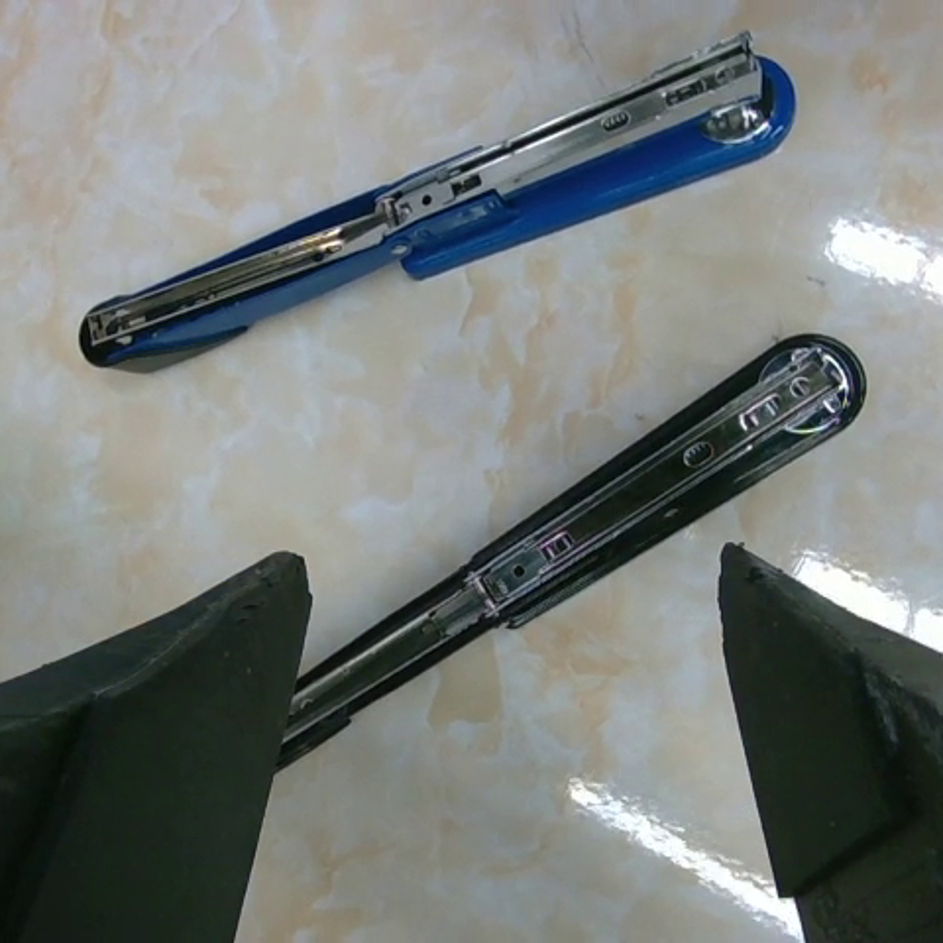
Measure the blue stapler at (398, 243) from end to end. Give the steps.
Physical size ≈ 28.1 cm
Edges: (106, 367), (788, 79)
Apparent size = √((788 − 106)² + (367 − 79)²) = 740 px
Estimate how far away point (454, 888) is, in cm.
28.7
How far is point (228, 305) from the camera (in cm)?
29.6
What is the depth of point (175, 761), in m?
0.09
